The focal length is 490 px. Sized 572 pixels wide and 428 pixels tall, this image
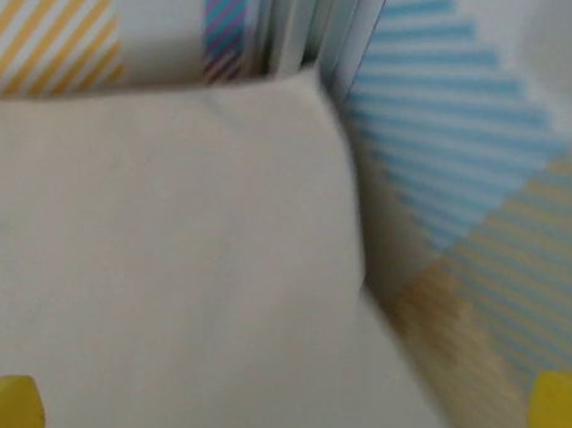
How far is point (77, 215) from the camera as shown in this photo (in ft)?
0.643

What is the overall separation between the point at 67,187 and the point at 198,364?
9.1 centimetres

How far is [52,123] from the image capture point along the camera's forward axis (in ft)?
0.685

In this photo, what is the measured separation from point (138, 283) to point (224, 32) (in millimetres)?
126

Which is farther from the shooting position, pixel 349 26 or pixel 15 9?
pixel 349 26

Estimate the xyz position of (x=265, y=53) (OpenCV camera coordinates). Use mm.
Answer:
(-10, -81, 245)

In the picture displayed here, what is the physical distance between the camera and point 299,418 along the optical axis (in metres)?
0.173

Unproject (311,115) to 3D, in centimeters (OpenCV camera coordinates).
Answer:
(1.2, -4.7, 23.4)

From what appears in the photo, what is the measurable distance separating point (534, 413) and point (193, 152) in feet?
0.544

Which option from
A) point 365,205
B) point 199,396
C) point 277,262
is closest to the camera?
point 199,396

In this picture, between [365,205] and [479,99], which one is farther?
[365,205]

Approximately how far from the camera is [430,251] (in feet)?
0.738

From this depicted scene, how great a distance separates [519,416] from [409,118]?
0.134 meters

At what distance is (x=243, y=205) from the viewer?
0.210 m

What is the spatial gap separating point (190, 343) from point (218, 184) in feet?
0.227

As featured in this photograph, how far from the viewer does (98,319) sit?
7.08 inches

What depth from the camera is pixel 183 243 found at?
0.651 feet

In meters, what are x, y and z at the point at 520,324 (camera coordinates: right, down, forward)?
(0.089, 0.042, 0.186)

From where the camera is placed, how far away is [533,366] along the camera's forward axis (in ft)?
0.613

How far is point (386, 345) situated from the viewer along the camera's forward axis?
196 mm

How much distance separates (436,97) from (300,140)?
6.6cm

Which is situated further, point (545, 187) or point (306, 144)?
point (306, 144)

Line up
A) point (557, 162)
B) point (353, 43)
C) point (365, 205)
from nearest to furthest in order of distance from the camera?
point (557, 162)
point (353, 43)
point (365, 205)
